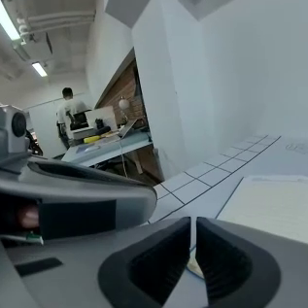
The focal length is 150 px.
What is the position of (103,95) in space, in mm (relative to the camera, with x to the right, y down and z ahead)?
(-1118, -1220, 3061)

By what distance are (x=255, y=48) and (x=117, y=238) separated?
25.21 inches

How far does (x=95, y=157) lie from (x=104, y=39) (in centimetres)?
184.0

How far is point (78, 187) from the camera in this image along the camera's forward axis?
7.8 cm

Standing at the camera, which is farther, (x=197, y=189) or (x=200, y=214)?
(x=197, y=189)

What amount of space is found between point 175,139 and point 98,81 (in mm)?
2836

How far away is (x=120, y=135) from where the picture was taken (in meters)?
1.257

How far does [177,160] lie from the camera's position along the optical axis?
775mm

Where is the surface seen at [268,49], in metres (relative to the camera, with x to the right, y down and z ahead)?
(0.371, -0.362, 0.330)

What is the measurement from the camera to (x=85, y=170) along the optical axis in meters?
0.118

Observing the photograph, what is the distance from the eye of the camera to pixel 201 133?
67.5cm

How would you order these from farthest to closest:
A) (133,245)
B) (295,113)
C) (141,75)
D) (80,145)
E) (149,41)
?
(80,145) → (141,75) → (149,41) → (295,113) → (133,245)

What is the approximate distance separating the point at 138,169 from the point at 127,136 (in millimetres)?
1266

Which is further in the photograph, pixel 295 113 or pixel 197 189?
pixel 295 113

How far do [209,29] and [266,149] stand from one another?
60.0cm

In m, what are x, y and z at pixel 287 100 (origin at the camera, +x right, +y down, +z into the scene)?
(0.436, -0.180, 0.338)

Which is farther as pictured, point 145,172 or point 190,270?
point 145,172

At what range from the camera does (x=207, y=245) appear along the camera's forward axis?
0.082 metres

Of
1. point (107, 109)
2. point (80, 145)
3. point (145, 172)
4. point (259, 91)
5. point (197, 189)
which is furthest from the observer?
point (145, 172)

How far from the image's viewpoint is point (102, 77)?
2.393m

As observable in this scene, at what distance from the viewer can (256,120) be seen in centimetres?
47.3

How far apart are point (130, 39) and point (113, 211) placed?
4.443ft

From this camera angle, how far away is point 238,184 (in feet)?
0.842
